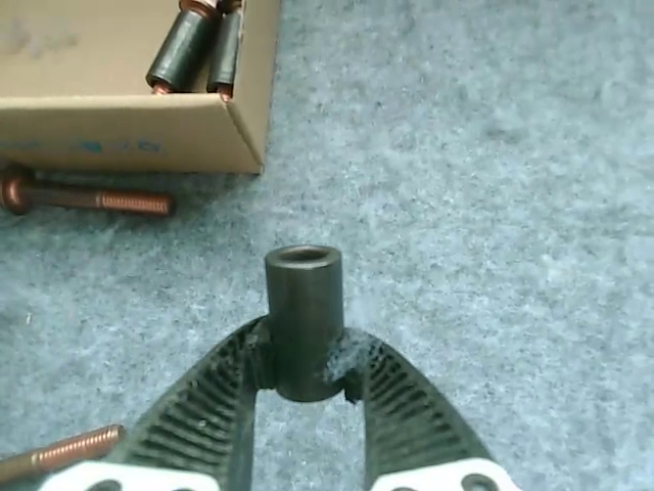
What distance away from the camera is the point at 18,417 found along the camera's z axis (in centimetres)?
17.5

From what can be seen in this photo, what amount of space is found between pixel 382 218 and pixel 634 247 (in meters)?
0.093

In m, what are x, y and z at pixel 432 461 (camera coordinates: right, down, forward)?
(0.016, 0.037, 0.080)

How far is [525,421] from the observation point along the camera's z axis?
6.25 inches

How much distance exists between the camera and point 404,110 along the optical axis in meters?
0.195

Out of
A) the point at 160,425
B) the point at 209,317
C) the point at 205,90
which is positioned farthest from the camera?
the point at 205,90

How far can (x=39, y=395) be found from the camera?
0.177m

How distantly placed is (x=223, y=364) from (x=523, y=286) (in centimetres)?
11.7

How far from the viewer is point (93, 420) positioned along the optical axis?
0.566ft

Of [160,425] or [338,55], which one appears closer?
[160,425]

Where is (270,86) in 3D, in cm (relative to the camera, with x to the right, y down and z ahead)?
(-2.9, -6.9, 20.0)

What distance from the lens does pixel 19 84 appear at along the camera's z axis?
21.6 centimetres

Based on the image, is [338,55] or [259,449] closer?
[259,449]

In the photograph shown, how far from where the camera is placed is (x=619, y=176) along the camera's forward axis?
0.179 meters

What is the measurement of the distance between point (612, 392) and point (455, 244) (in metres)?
0.073

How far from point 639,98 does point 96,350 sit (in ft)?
0.783

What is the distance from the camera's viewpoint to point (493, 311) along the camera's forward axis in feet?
0.556
